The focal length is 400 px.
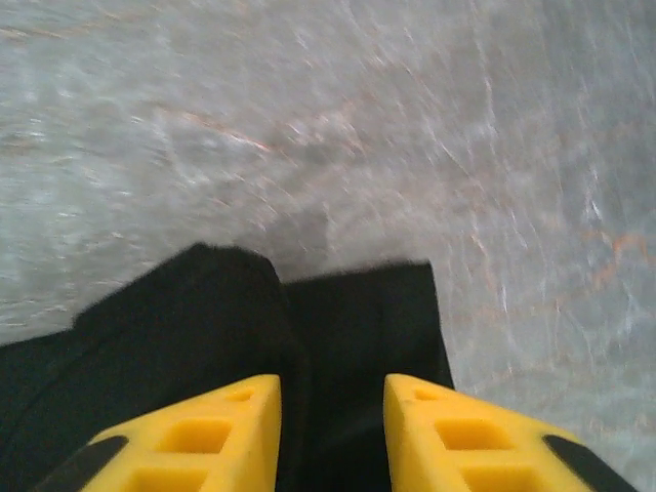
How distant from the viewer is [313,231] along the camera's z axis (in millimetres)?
166

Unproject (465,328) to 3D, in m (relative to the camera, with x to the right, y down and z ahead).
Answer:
(0.058, 0.037, 0.173)

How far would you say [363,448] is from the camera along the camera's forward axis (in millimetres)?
153

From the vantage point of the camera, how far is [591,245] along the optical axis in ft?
0.586

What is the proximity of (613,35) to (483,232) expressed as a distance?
10.8 centimetres

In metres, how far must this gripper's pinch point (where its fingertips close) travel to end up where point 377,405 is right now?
0.073

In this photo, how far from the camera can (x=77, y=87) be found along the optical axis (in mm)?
155

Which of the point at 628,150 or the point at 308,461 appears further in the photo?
the point at 628,150

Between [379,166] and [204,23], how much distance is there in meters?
0.091

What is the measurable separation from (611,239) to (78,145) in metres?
0.230

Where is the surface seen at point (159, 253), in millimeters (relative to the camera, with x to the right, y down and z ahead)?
(-69, 4, 159)

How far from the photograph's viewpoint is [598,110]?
17.8 centimetres

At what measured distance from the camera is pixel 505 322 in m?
0.175

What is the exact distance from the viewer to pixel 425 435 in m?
0.064

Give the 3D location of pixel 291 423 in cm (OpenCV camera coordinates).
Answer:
(-1.5, 6.7, 14.7)

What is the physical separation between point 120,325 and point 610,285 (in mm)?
208

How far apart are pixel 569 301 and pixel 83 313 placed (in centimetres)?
20.5

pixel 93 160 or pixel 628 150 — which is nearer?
pixel 93 160

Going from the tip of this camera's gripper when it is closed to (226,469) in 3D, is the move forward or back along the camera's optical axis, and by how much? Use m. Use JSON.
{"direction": "back", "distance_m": 0.037}

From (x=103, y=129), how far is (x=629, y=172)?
22.7 centimetres

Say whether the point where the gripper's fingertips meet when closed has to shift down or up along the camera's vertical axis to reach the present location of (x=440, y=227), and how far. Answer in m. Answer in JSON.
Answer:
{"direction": "up", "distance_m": 0.042}

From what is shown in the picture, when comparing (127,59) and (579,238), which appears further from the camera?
(579,238)

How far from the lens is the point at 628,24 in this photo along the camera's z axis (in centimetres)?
17.9

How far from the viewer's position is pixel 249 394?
0.080 metres

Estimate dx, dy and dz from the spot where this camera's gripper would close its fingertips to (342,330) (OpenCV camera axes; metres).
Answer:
(0.004, 0.000, 0.067)
